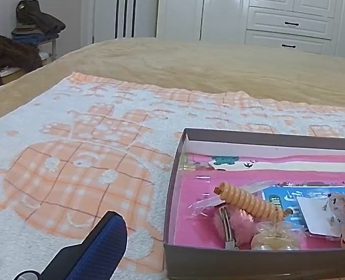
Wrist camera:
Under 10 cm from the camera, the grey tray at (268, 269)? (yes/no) No
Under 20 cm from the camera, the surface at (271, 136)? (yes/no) No
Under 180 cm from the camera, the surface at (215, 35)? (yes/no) No
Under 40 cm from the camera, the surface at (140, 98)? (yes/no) No
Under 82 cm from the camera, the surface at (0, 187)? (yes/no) Yes
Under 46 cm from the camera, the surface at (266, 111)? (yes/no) No
